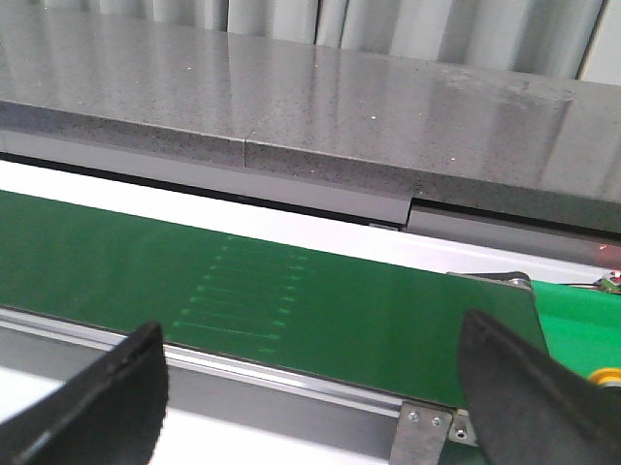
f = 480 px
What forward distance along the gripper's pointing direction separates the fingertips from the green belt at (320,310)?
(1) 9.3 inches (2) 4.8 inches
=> (1) 9.3 inches
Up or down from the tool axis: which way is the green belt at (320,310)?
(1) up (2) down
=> (2) down
